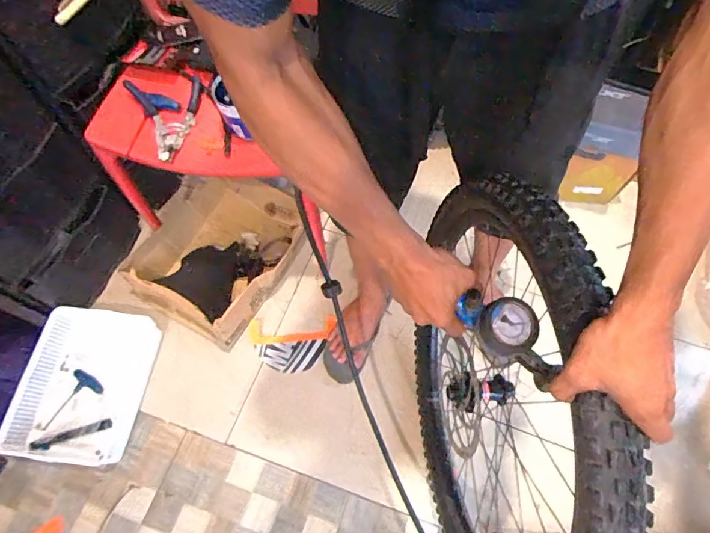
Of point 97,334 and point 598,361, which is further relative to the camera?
point 97,334

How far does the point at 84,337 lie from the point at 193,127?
61.0 centimetres

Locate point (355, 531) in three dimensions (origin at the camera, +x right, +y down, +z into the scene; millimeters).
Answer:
(3, 560, 948)

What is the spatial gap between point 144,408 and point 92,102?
70.1 cm

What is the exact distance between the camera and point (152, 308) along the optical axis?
3.778 feet

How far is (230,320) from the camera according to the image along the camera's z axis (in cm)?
105.2

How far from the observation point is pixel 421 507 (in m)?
0.962

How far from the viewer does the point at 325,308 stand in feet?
3.834

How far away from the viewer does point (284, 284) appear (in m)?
1.202

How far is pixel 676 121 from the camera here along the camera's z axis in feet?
1.042

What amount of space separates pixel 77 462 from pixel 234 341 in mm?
420

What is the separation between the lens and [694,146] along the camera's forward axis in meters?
0.312

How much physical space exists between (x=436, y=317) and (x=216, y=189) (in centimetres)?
97.5

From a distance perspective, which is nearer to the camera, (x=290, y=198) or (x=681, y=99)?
(x=681, y=99)

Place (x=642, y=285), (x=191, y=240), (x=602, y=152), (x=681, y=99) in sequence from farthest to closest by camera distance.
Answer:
(x=191, y=240) > (x=602, y=152) > (x=642, y=285) > (x=681, y=99)

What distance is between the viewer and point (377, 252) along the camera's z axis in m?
0.484

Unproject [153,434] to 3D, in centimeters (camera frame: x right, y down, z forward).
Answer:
(-46.2, 38.5, 104.9)

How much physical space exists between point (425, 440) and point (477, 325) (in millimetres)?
595

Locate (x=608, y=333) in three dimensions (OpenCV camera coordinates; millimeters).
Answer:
(216, 57, 373)

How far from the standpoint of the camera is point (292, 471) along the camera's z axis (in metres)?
1.008

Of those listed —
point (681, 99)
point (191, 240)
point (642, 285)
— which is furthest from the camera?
point (191, 240)

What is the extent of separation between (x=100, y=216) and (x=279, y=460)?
722 millimetres

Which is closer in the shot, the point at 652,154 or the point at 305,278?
the point at 652,154
